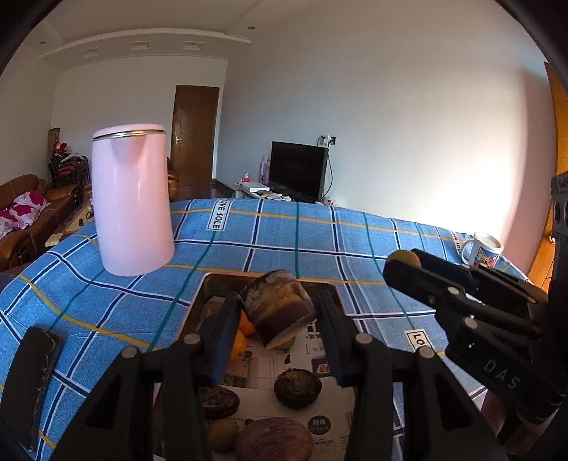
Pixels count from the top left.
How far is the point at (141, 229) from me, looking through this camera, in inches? 10.4
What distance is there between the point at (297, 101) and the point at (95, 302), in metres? 2.312
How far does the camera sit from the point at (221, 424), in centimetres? 10.5
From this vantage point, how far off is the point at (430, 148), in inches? 39.0
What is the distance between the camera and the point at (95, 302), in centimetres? 20.1
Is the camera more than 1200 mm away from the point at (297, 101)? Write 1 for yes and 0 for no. 1
